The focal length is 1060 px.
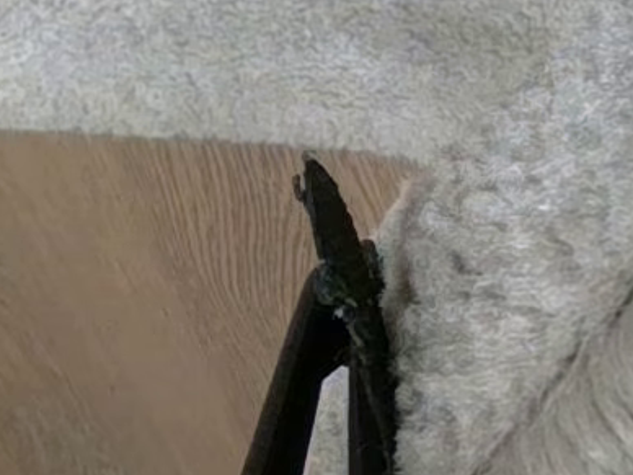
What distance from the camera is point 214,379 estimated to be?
703 millimetres

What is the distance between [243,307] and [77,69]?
177 mm

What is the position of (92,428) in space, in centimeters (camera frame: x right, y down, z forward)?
(-17.3, 15.0, 81.7)

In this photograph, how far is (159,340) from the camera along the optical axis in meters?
0.690

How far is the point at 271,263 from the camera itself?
23.32 inches

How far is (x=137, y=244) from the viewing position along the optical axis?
0.623m

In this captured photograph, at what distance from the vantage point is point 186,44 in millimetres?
491

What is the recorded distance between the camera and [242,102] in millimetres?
504

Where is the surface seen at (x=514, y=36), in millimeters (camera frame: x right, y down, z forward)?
(79, -78, 428)

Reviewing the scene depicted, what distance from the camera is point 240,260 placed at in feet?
1.966

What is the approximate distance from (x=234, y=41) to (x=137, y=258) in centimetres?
19.6

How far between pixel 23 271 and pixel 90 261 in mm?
61

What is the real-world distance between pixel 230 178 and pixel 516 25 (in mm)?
185

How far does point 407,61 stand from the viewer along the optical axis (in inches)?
17.86

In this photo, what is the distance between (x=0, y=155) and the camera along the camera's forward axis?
608 mm

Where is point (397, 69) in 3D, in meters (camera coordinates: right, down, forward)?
(0.035, -0.070, 0.460)
